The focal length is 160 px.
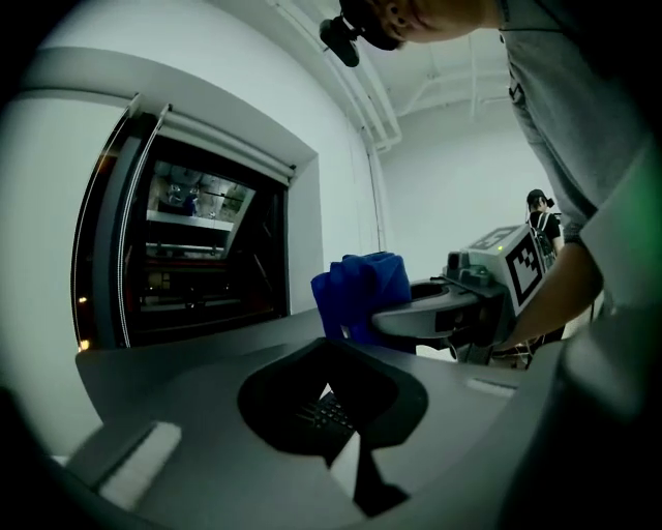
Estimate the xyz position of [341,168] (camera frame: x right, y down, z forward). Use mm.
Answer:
(98, -695, 1034)

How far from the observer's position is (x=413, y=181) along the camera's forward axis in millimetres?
1653

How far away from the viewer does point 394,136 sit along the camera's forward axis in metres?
1.576

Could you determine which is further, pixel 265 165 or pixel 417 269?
pixel 417 269

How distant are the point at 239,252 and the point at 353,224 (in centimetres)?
88.9

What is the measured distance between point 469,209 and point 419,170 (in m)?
0.754

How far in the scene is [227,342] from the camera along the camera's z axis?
29.3 cm

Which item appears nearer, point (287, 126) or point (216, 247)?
point (287, 126)

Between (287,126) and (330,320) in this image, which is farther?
(287,126)

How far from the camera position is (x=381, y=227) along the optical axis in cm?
166.4

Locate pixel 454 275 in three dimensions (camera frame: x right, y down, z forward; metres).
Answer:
(0.150, 0.015, 0.156)

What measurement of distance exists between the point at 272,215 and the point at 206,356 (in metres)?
0.792

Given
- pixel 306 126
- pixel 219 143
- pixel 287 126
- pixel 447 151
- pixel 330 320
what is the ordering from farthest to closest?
pixel 447 151 > pixel 306 126 > pixel 287 126 > pixel 219 143 > pixel 330 320

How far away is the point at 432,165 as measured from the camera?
1.505m

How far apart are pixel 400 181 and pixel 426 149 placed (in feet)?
1.868

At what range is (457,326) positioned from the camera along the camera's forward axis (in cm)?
11.0

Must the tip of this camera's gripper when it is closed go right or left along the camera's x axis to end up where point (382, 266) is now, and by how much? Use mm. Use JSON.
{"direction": "right", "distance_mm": 39}

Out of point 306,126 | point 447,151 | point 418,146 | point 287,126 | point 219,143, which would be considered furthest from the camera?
point 418,146

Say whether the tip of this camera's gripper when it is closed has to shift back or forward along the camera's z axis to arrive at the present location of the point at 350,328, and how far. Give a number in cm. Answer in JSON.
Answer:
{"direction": "forward", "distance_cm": 2.6}

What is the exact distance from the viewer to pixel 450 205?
1421mm

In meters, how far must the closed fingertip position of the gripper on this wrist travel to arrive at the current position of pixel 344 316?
0.029

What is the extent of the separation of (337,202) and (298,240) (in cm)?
34.3

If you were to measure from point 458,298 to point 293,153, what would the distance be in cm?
93.7

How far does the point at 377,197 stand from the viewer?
1.703 meters

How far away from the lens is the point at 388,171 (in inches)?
72.01

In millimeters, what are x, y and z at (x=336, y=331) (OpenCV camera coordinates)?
(8, 64, 139)

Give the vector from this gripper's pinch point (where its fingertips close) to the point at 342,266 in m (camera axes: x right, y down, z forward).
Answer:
(0.006, -0.051, 0.037)
